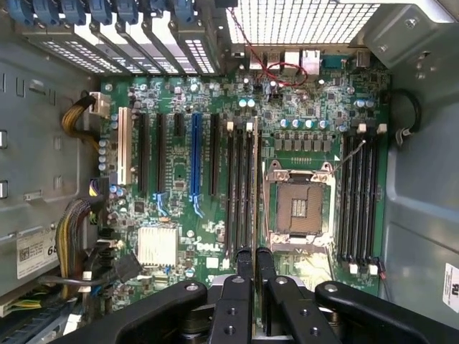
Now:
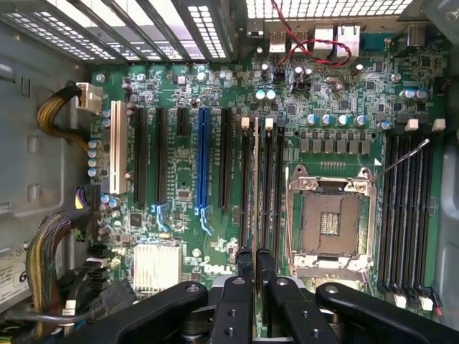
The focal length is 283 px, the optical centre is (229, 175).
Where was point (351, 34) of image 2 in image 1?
[313, 57]
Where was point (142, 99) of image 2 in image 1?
[144, 105]
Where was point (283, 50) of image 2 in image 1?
[260, 68]
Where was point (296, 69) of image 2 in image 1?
[271, 83]
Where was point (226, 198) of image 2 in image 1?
[215, 187]
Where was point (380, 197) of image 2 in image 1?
[339, 186]
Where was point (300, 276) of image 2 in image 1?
[275, 250]
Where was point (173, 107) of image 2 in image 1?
[171, 112]
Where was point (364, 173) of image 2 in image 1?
[326, 166]
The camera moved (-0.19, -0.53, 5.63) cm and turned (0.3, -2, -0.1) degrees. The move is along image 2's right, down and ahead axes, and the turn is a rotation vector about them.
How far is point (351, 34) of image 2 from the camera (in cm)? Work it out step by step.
Same point in image 1: (313, 57)
Lens distortion: small
Corrected for the turn = (313, 57) rotated by (-0.3, 2, 0.1) degrees = (324, 58)
Shift in x = 324 − 351 = -27 px
Pixels from centre = 324 − 229 = 95 px
Depth = (focal length × move right − pixels from centre × move ahead) / shift = (283 × (-0.19) − 95 × 5.63) / (-27) = (-53.77 − 534.85) / (-27) = -588.62 / (-27) = 21.8 cm
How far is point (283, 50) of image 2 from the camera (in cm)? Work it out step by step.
Same point in image 1: (260, 68)
Lens distortion: small
Corrected for the turn = (260, 68) rotated by (-0.3, 2, 0.1) degrees = (270, 69)
Shift in y = 69 − 50 = 19 px
Pixels from centre = 69 − 175 = -106 px
Depth = (focal length × move down − pixels from centre × move ahead) / shift = (283 × (-0.53) − (-106) × 5.63) / 19 = (-149.99 − (-596.78)) / 19 = 446.79 / 19 = 23.5 cm
